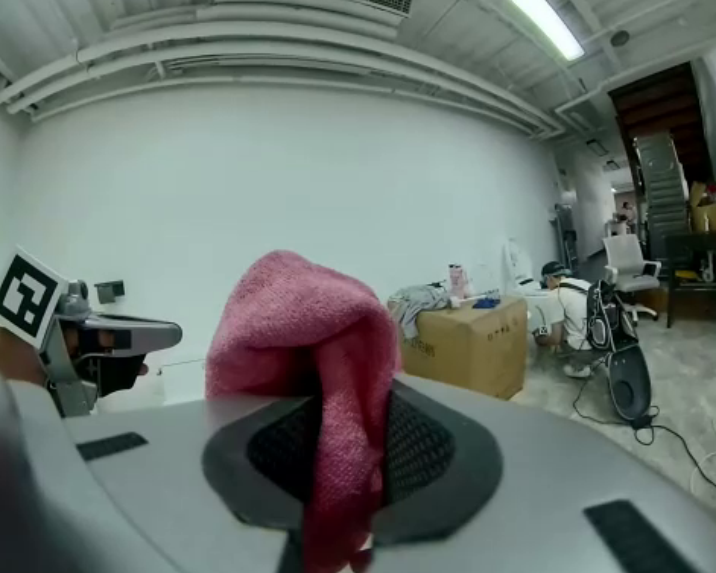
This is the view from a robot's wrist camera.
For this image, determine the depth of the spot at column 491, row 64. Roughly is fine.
5 feet
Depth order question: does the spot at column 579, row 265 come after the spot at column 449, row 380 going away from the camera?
yes
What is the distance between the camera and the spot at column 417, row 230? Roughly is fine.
6 feet
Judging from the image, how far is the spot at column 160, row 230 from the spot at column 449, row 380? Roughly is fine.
7 feet
